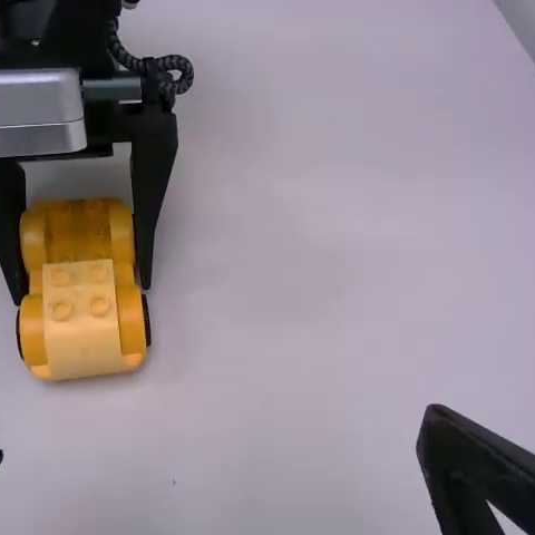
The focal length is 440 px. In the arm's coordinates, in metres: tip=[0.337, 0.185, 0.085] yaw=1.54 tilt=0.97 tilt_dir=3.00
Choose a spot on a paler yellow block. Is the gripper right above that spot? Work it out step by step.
Paler yellow block: at (83, 318)
Going straight down, the gripper lands at: (168, 476)
Gap right in the picture ≈ -0.042 m
Gap up in the picture ≈ 0.060 m
Picture right, in the arm's axes = (cos(yaw), sin(yaw)) = (cos(1.54), sin(1.54)) = (0.031, 1.000)
Picture up, in the arm's axes = (-sin(yaw), cos(yaw)) = (-1.000, 0.031)
Move = gap right × picture right + gap up × picture up = -0.042 × (0.031, 1.000) + 0.060 × (-1.000, 0.031) = (-0.061, -0.040) m
Goal = tip + move = (0.337, 0.185) + (-0.061, -0.040) = (0.276, 0.145) m
Distance to move = √((-0.061)² + (-0.040)²) = 0.073 m
Lined up (within 0.02 m)? 0.073 ≥ 0.02, so no
